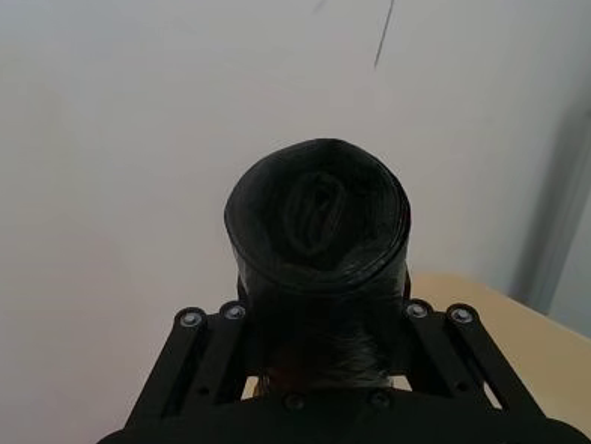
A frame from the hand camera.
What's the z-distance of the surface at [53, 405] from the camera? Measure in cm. Approx. 35.6 cm
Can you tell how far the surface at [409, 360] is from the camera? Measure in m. Approx. 0.156 m
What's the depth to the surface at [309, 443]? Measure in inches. Approx. 4.4 in
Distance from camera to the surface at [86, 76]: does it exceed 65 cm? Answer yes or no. No
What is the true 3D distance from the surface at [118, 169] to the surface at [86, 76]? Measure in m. Approx. 0.056 m
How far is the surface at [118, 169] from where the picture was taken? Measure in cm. Approx. 32.5 cm
